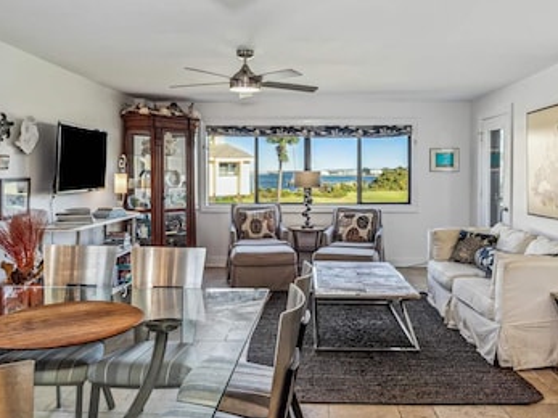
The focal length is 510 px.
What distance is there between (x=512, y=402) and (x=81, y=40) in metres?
3.99

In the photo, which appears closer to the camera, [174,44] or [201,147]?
[174,44]

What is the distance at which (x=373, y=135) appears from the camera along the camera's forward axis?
7196 millimetres

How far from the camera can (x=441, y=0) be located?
9.78ft

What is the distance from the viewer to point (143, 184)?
6626mm

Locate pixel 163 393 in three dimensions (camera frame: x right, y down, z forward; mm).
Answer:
(-388, 620, 1764)

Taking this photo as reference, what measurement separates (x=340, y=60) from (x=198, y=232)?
3705 mm

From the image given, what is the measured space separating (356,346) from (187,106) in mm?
4436

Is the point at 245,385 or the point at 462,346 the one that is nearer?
the point at 245,385

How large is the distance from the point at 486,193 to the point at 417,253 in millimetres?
1301

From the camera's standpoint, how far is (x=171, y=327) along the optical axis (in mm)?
2384

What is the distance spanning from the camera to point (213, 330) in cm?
236

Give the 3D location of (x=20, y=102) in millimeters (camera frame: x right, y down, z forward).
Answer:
(-2234, -933, 4483)

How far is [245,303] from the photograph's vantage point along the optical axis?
286cm

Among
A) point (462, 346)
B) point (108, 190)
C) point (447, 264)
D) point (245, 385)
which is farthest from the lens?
point (108, 190)

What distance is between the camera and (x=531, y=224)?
5169 millimetres

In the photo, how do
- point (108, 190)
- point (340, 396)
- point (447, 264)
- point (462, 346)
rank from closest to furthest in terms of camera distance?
point (340, 396), point (462, 346), point (447, 264), point (108, 190)

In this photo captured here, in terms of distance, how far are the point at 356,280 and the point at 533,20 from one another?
2.35 m

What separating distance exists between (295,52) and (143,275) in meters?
2.32

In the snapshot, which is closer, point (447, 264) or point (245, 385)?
point (245, 385)

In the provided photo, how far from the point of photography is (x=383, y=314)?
4.80 meters

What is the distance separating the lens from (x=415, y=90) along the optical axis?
6308 mm

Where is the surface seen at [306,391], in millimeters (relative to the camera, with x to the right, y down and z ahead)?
(173, 1109, 3133)
